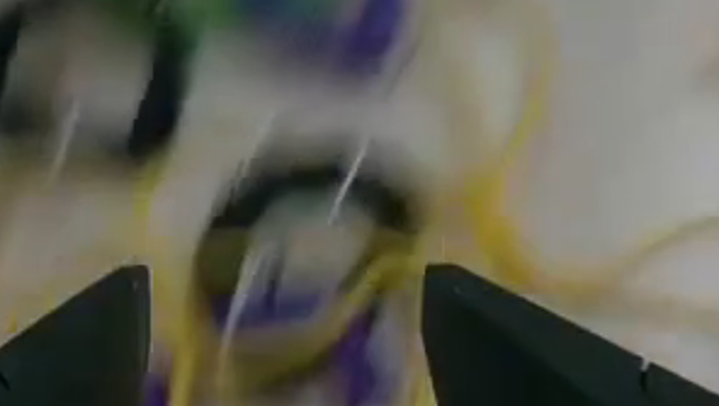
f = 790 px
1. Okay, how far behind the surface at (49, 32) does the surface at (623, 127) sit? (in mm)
30
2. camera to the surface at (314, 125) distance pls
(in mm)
181
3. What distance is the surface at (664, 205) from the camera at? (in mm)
197
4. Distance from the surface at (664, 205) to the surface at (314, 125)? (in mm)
83
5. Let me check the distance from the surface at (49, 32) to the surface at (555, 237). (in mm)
124
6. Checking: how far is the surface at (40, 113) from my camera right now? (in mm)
164
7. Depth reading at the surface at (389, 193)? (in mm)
180
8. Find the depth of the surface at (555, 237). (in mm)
187
